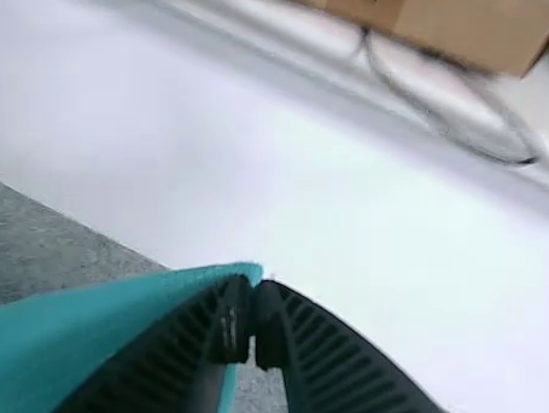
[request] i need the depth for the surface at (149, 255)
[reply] 0.542 metres
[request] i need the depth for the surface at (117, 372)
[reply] 0.095 metres
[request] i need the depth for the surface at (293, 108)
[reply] 0.404 metres
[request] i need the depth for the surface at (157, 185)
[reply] 0.499 metres
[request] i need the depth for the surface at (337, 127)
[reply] 0.397 metres
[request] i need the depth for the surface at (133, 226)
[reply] 0.534 metres
